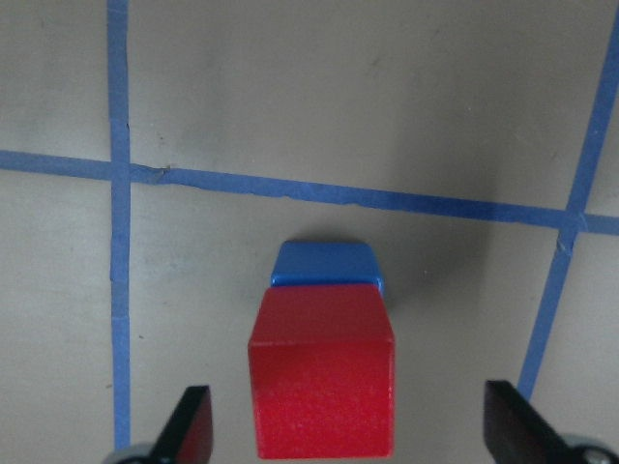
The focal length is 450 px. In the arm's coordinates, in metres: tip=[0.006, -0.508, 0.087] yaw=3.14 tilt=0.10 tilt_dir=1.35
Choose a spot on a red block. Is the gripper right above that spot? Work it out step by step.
Red block: pixel (321, 342)
Where the gripper would land: (344, 393)
Error right in the picture ≈ -0.008 m
Error up in the picture ≈ 0.022 m
Picture right, in the arm's axes = (cos(yaw), sin(yaw)) = (cos(3.14), sin(3.14)) = (-1.000, 0.002)
Picture up, in the arm's axes = (-sin(yaw), cos(yaw)) = (-0.002, -1.000)
Move = error right × picture right + error up × picture up = -0.008 × (-1.000, 0.002) + 0.022 × (-0.002, -1.000) = (0.008, -0.022) m
New position = tip + move = (0.006, -0.508) + (0.008, -0.022) = (0.014, -0.530) m
Distance to move = √(0.008² + (-0.022)²) = 0.023 m
Lined up (within 0.02 m)? 0.023 ≥ 0.02, so no
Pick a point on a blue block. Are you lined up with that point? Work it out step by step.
Blue block: pixel (306, 263)
Where the gripper would land: (344, 393)
Error right in the picture ≈ -0.015 m
Error up in the picture ≈ 0.033 m
Picture right, in the arm's axes = (cos(yaw), sin(yaw)) = (cos(3.14), sin(3.14)) = (-1.000, 0.002)
Picture up, in the arm's axes = (-sin(yaw), cos(yaw)) = (-0.002, -1.000)
Move = error right × picture right + error up × picture up = -0.015 × (-1.000, 0.002) + 0.033 × (-0.002, -1.000) = (0.015, -0.033) m
New position = tip + move = (0.006, -0.508) + (0.015, -0.033) = (0.021, -0.541) m
Distance to move = √(0.015² + (-0.033)²) = 0.036 m
Lined up (within 0.02 m)? 0.036 ≥ 0.02, so no
